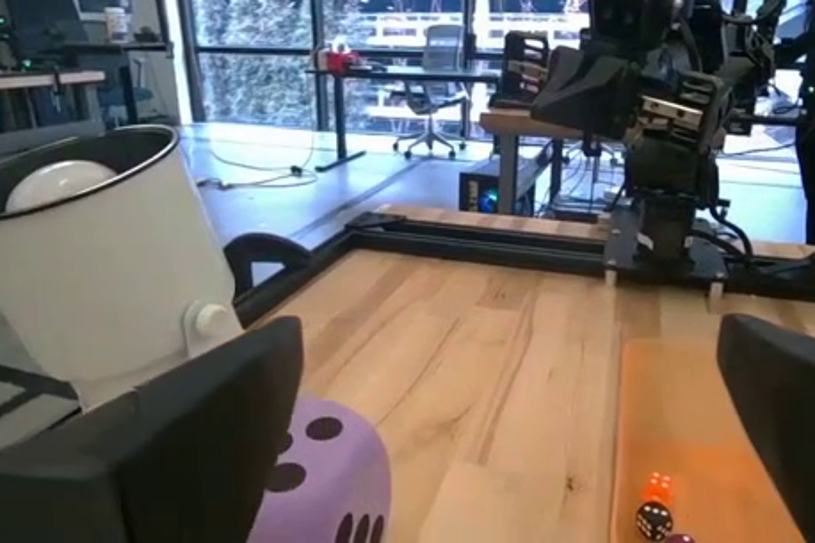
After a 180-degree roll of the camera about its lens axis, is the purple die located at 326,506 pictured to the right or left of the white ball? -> left
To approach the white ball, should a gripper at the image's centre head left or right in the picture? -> left
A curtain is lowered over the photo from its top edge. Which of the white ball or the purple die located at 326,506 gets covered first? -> the white ball
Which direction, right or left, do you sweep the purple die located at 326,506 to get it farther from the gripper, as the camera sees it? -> left
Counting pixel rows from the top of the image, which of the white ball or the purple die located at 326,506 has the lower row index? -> the white ball
